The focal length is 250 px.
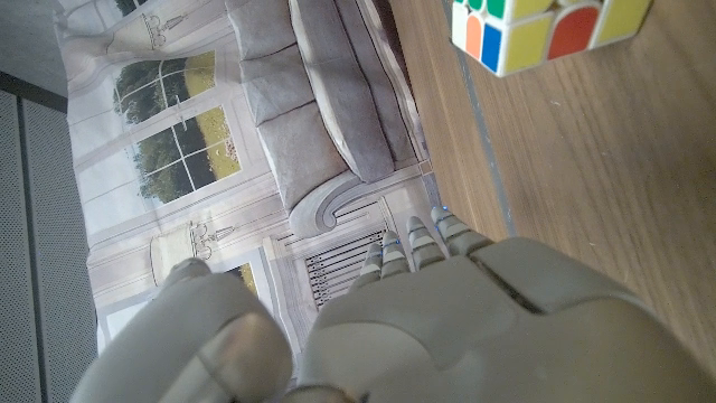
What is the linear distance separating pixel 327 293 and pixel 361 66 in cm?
48.3

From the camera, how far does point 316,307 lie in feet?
1.77

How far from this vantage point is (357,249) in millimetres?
541

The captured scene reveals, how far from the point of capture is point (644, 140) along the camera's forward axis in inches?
4.51

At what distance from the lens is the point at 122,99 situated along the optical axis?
0.62 metres

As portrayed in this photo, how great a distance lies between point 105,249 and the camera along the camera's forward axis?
23.50 inches

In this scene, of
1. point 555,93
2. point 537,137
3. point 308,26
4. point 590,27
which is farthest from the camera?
point 308,26

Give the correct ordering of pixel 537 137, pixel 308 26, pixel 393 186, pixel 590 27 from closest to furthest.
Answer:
pixel 590 27, pixel 537 137, pixel 393 186, pixel 308 26

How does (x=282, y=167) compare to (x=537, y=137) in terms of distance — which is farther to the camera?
(x=282, y=167)

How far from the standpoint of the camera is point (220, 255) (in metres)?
0.57

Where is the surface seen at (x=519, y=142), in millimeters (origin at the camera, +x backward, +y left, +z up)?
(-208, -138, 51)

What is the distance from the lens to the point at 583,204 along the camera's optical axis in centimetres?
15.7

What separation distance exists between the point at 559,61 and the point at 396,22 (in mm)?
507

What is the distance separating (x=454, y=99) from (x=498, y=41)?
0.23m

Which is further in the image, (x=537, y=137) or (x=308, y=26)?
(x=308, y=26)

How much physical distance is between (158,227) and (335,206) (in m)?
0.43

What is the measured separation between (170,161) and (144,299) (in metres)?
0.30

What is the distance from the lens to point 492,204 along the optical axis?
0.935ft

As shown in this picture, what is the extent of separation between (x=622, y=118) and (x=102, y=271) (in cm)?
88.6

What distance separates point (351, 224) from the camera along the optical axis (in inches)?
21.49

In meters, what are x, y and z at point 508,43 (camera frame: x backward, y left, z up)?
(-0.107, -0.066, 0.065)

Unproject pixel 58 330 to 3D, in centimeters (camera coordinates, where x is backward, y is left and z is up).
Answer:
(-100.7, 119.3, -44.9)

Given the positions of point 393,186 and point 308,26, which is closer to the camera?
point 393,186
